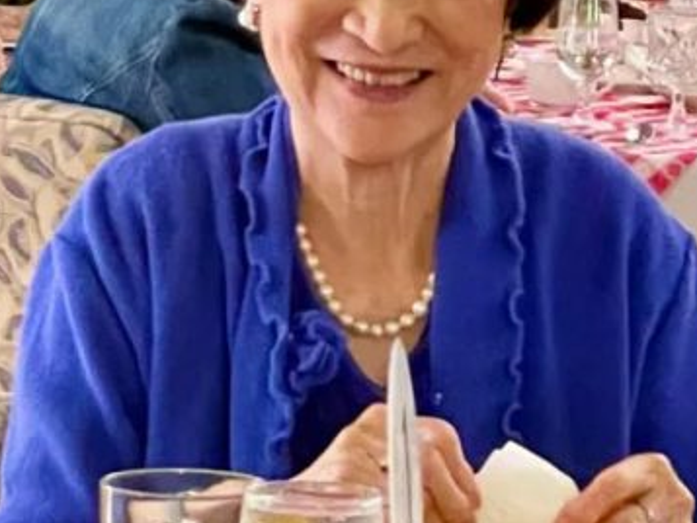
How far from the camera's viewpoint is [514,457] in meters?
1.69

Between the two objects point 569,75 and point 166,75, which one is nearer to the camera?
point 166,75

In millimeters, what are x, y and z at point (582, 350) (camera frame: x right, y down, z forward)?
(178, 67, 2036)

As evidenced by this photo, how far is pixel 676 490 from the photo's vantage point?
70.3 inches

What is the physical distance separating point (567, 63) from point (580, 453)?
82.5 inches

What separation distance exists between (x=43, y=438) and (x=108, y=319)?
11 cm

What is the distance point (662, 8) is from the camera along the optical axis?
4.60 m

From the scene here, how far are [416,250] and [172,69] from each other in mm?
1392

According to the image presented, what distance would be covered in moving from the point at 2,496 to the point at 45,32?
1761 mm

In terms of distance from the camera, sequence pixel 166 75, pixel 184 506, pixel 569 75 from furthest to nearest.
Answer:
pixel 569 75 → pixel 166 75 → pixel 184 506

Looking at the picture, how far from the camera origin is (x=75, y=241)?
198 centimetres

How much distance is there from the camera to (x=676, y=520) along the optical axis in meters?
1.78

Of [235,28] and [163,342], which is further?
[235,28]

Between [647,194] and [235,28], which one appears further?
[235,28]

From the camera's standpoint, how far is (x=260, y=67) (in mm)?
3439

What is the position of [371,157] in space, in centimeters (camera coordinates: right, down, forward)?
(2, -8, 199)

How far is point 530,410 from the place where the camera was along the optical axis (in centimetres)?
202

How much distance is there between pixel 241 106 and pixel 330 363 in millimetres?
1458

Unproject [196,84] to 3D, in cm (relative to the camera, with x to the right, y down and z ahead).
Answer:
(-19, -22, 340)

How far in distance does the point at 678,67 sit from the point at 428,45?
6.87 feet

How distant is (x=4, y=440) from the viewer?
2.10 m

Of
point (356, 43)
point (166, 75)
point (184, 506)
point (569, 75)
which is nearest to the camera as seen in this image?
point (184, 506)

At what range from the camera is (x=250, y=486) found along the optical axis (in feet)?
4.65
